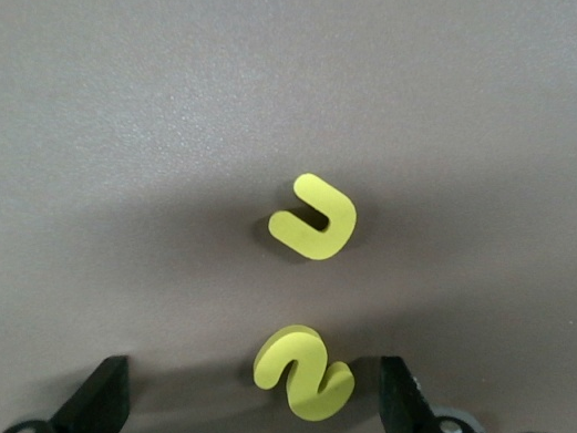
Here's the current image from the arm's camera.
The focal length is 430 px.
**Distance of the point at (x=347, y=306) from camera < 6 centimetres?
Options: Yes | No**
No

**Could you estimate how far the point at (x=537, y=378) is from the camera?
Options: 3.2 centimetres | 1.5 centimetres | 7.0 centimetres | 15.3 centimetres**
15.3 centimetres

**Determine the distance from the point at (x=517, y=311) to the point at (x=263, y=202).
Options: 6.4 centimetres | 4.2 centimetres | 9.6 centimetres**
9.6 centimetres

